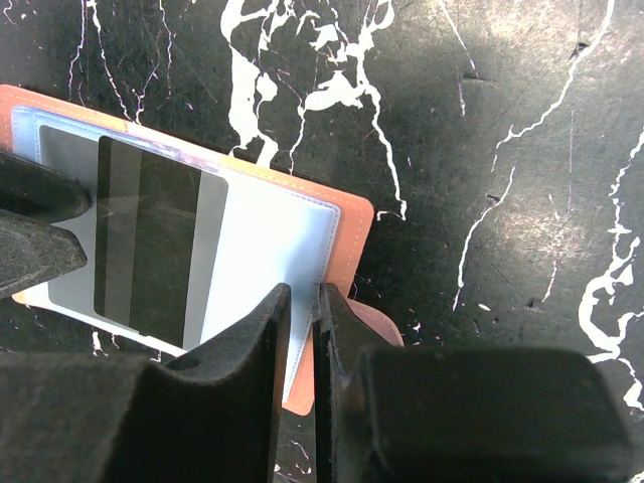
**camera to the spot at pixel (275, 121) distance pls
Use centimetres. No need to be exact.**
About 14 centimetres.

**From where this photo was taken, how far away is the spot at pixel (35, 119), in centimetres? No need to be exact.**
About 16 centimetres.

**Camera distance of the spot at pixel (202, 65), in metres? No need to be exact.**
About 0.14 metres.

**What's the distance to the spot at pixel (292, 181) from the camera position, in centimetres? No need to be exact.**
About 14 centimetres.

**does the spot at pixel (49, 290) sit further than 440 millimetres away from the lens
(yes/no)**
No.

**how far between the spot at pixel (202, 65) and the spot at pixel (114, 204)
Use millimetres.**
About 68 millimetres.

